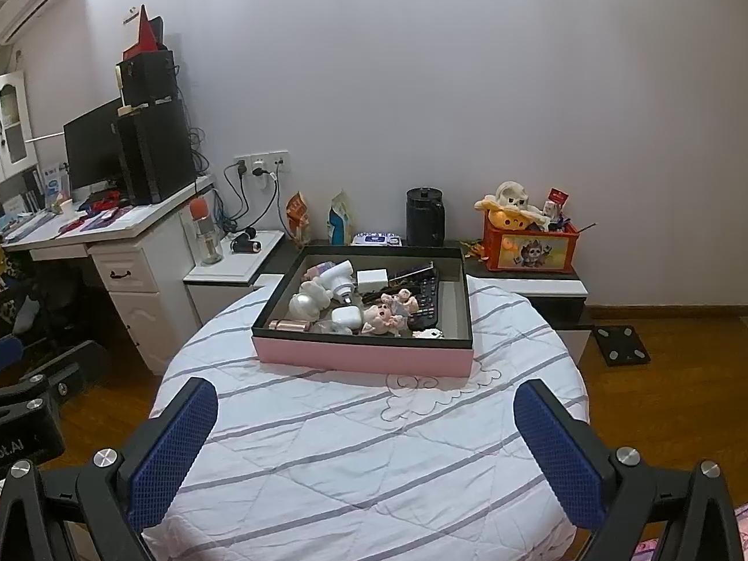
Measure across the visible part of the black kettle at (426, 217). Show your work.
Real span: about 14.1 cm
Opposite edges: (406, 217), (444, 217)
Span in pixels = 444 - 406 = 38 px
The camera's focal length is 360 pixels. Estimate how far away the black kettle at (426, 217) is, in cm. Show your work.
Depth = focal length * real span / span in pixels = 360 * 14.1 / 38 = 133.6 cm
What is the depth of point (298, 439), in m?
0.36
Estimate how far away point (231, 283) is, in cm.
122.7
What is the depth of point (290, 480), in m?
0.32
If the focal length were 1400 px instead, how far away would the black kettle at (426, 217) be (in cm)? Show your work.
Depth = focal length * real span / span in pixels = 1400 * 14.1 / 38 = 519.5 cm
